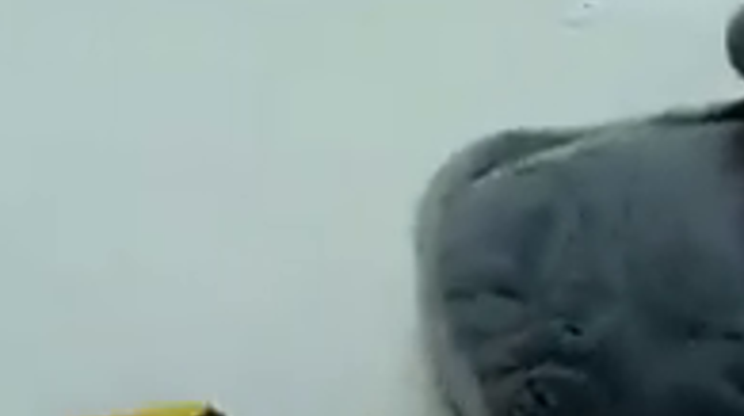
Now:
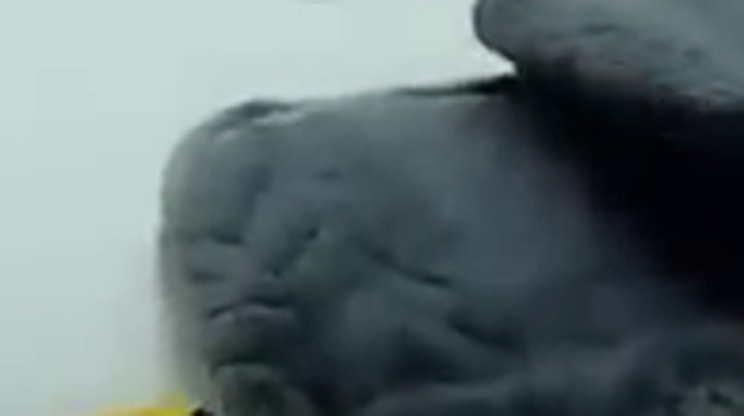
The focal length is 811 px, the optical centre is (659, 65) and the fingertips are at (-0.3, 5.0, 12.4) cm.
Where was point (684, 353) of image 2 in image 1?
out of view
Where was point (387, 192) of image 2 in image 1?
[666, 235]
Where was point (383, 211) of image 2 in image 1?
[665, 257]
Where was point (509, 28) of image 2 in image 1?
out of view
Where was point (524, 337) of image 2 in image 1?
out of view
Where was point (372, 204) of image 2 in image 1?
[653, 249]
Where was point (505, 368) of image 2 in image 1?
out of view
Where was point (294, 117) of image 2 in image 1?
[563, 153]
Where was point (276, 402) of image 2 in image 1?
out of view
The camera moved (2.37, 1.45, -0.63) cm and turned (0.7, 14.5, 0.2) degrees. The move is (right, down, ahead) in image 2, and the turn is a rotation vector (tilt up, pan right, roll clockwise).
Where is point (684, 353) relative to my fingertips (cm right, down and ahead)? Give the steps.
Match in image 1: out of view, so can't triangulate
Estimated depth ≈ 18.9 cm
Right of the camera ≈ 0.6 cm
Down from the camera ≈ 7.0 cm
Offset = (right, down, depth) - fingertips = (0.6, 7.0, 18.9) - (-0.3, 5.0, 12.4) = (0.9, 2.0, 6.5) cm
Between the fingers? no
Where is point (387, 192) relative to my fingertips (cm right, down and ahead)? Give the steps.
Match in image 1: (666, 235)
Lens distortion: too large to triangulate
Estimated depth ≈ 21.3 cm
Right of the camera ≈ -7.5 cm
Down from the camera ≈ 3.5 cm
Offset = (right, down, depth) - fingertips = (-7.5, 3.5, 21.3) - (-0.3, 5.0, 12.4) = (-7.2, -1.5, 8.9) cm
Between the fingers? no
